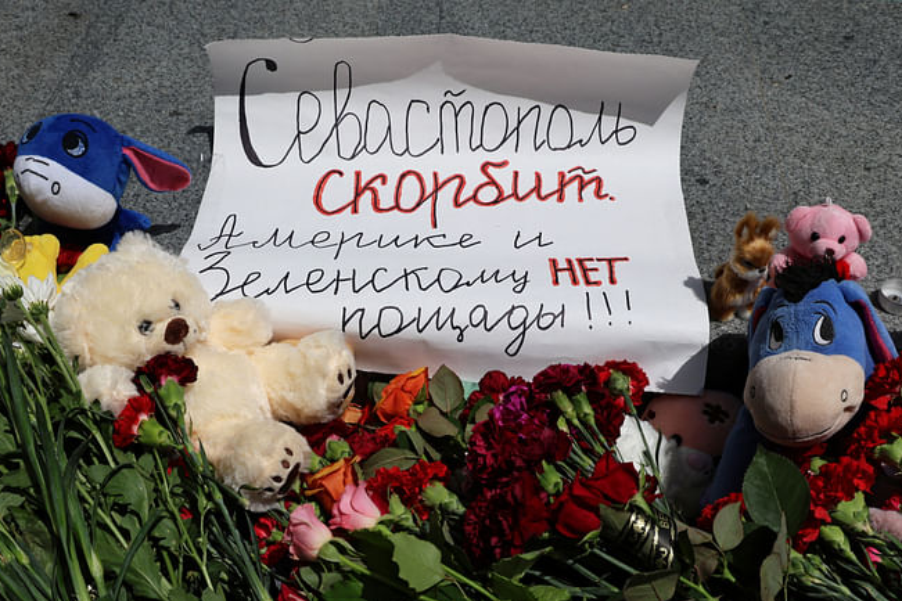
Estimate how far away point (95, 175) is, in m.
1.00
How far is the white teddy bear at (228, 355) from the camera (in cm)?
81.3
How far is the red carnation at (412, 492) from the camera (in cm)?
68.6
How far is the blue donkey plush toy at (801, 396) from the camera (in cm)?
73.4
